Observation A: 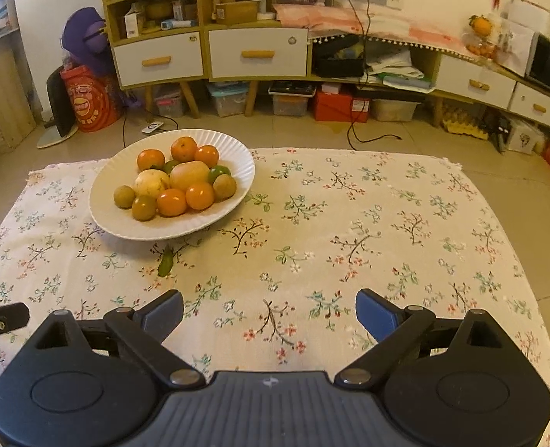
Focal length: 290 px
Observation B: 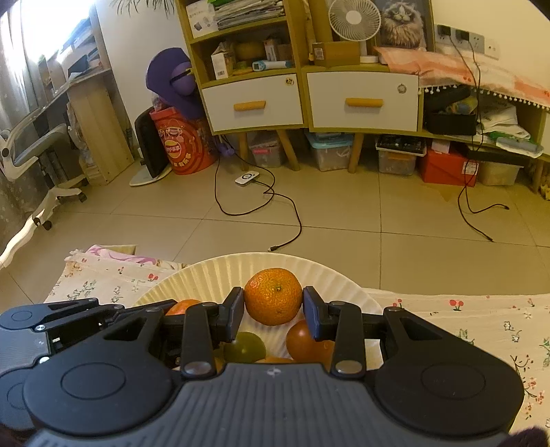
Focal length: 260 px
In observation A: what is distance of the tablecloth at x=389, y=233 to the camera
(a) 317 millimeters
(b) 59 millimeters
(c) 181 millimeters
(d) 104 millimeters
a
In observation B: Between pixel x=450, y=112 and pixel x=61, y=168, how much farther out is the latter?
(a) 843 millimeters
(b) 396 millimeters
a
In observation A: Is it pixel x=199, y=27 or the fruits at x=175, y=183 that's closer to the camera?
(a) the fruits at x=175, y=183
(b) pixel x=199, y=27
a
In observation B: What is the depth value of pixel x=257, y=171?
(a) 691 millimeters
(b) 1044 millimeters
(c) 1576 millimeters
b
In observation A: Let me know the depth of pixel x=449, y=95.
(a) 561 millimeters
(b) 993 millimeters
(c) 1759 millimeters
b
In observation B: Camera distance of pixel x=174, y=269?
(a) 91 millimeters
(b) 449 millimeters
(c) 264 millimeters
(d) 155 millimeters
c
